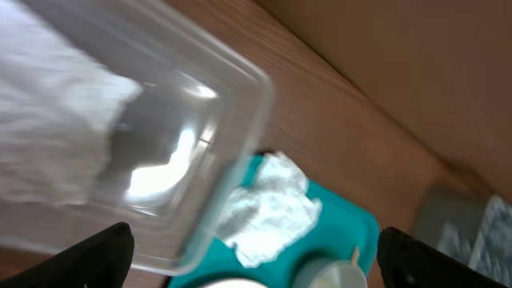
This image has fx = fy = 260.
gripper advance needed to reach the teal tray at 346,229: 24.7 cm
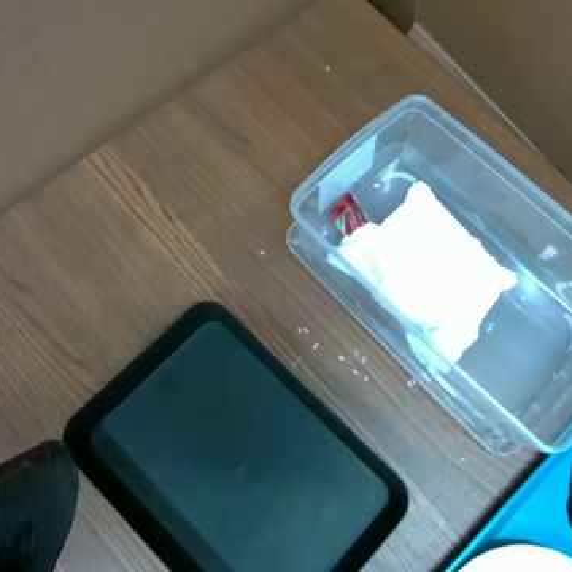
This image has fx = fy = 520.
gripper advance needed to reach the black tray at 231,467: 28.8 cm
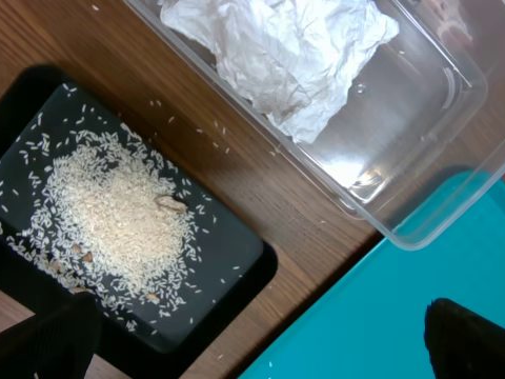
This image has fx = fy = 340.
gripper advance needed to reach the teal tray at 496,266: 23.2 cm
